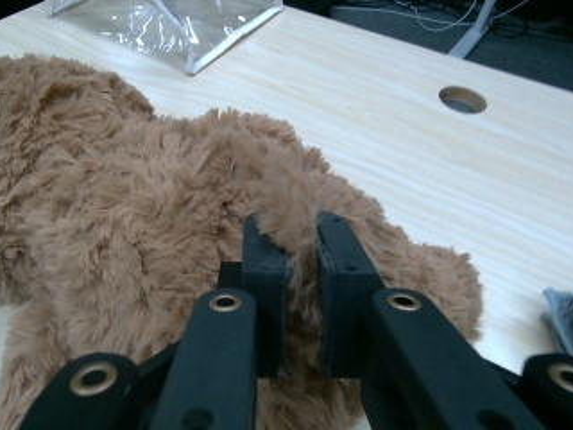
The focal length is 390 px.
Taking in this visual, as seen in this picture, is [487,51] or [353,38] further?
[487,51]

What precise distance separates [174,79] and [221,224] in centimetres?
34.6

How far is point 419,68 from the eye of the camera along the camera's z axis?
465 mm

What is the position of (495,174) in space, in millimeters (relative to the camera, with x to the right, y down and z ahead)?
(185, -36, 360)

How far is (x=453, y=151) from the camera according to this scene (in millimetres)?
375

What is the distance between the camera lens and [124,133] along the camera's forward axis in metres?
0.163

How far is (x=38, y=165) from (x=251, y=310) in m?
0.138

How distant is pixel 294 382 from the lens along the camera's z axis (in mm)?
93

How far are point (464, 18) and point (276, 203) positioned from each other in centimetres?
230.9

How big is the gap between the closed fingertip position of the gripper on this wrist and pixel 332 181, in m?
0.036

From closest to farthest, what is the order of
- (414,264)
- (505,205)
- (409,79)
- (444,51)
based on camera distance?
(414,264) < (505,205) < (409,79) < (444,51)

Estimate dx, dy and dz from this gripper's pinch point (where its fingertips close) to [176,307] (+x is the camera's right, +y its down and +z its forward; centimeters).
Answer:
(-2.9, 1.8, -1.1)

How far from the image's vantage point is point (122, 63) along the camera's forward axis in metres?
0.428

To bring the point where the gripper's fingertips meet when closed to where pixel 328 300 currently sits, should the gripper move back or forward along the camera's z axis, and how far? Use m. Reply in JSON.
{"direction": "back", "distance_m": 0.032}

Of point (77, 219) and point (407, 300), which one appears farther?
point (77, 219)

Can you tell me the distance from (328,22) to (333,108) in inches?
7.56

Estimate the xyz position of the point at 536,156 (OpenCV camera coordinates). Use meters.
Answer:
(0.232, -0.054, 0.380)

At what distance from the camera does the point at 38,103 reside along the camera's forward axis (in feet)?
0.539

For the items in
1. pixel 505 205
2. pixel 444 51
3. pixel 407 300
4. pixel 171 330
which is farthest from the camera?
pixel 444 51

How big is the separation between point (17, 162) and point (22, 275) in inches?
1.96

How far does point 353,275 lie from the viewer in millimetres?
77

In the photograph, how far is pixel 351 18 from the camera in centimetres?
195.7

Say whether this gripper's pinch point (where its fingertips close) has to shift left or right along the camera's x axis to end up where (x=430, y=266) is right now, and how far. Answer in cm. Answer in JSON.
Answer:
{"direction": "right", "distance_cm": 4.4}

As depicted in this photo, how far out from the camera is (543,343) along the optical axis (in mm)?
262

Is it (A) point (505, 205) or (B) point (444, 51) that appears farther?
(B) point (444, 51)

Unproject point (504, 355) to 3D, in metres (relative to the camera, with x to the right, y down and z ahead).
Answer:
(0.136, 0.088, 0.254)

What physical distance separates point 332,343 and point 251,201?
56mm
